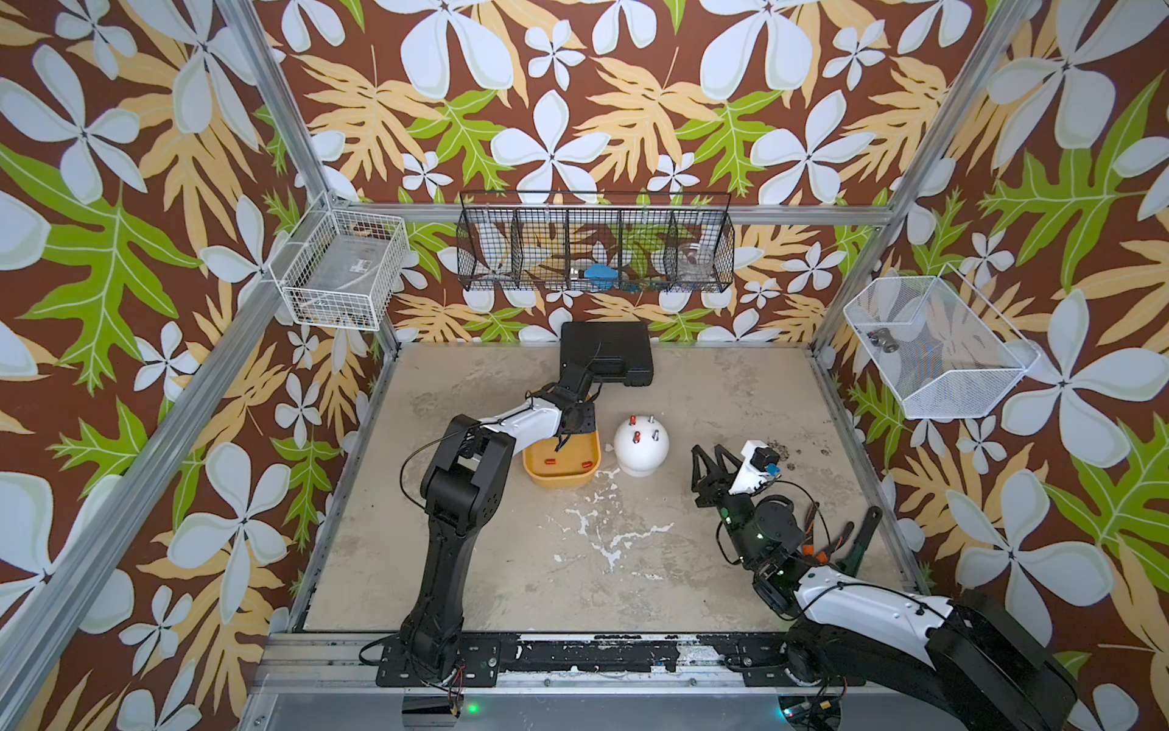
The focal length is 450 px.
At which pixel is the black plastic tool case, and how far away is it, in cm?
(590, 350), 115.8 cm
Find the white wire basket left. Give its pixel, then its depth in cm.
(356, 280), 83.6 cm
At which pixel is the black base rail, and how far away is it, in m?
(480, 660), 0.755 m
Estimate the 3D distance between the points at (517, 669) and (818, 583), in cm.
50.2
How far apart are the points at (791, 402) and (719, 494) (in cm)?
51.9
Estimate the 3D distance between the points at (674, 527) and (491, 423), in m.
0.487
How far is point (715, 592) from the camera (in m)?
0.831
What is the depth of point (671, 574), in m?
0.852
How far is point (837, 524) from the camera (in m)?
0.913
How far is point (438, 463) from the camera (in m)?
0.588
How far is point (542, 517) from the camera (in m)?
0.923
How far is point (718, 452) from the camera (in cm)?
80.7
